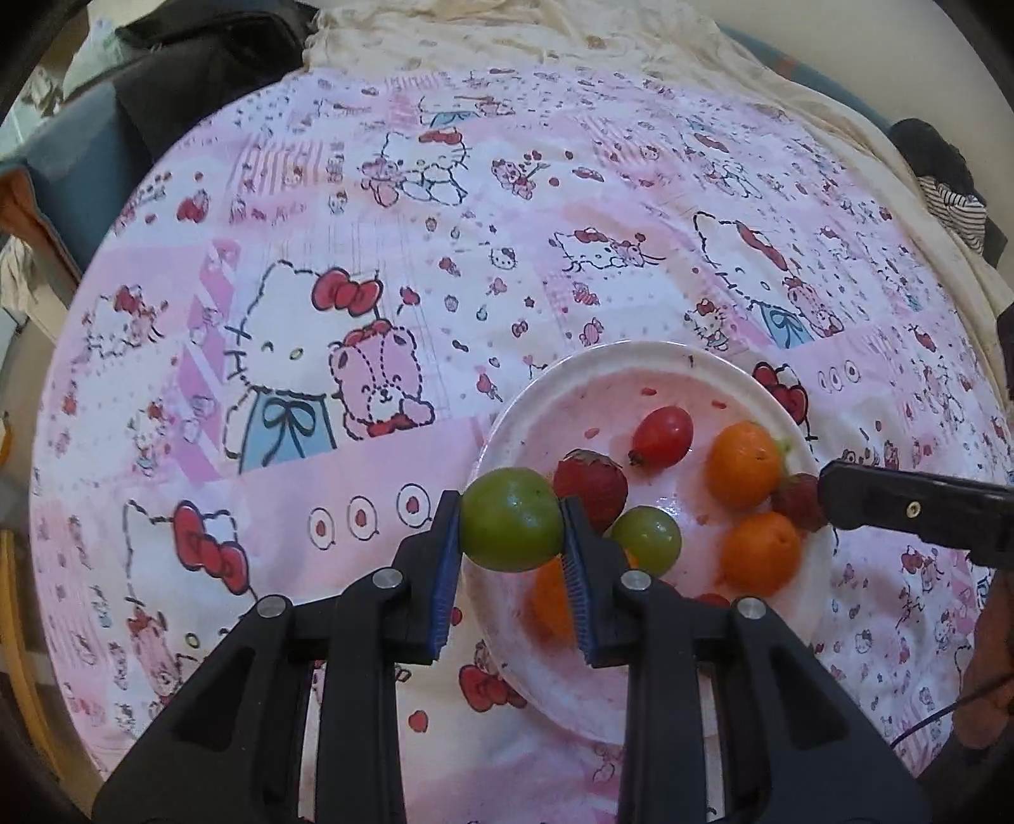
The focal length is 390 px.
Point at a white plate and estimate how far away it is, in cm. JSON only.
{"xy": [607, 387], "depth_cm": 19.3}
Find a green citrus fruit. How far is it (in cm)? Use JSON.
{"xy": [512, 521], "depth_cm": 10.1}
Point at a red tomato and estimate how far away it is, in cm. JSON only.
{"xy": [663, 436], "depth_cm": 17.8}
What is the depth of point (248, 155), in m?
0.229
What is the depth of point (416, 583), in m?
0.079
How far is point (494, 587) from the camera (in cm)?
14.0
